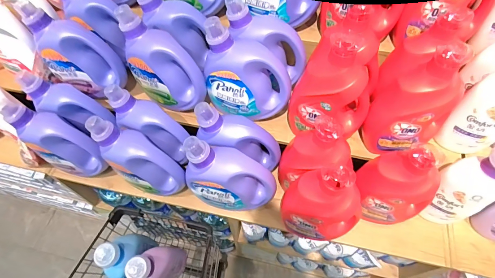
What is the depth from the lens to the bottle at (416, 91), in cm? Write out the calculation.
Edges: (364, 145), (471, 51)
Physical span across the view ≈ 32.5 cm
Span in the image = √((471 − 364)² + (145 − 51)²) = 142 px
Focal length ≈ 300 px
Distance = focal length × physical span / span in the image = 300 × 32.5 / 142 = 68.7 cm
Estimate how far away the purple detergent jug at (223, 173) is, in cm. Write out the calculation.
Edges: (187, 166), (275, 192)
Physical span across the view ≈ 23.2 cm
Span in the image = √((275 − 187)² + (192 − 166)²) = 92 px
Distance = focal length × physical span / span in the image = 300 × 23.2 / 92 = 75.7 cm
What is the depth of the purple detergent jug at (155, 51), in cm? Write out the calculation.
Edges: (115, 10), (194, 107)
Physical span across the view ≈ 33.3 cm
Span in the image = √((194 − 115)² + (107 − 10)²) = 125 px
Distance = focal length × physical span / span in the image = 300 × 33.3 / 125 = 79.9 cm
